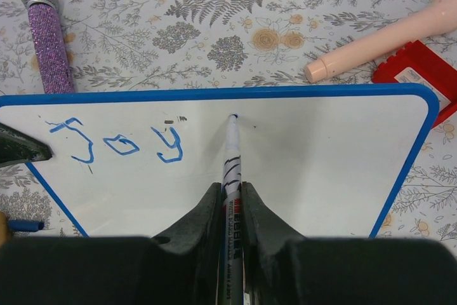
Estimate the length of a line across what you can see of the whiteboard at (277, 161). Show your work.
True size ≈ 30.0 cm
Edge pixels: (29, 167), (413, 159)
Size in pixels = sqrt((413 - 29)^2 + (167 - 159)^2) = 384 px
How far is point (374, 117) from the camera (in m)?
0.174
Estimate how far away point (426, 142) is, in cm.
34.0
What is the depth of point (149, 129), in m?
0.188
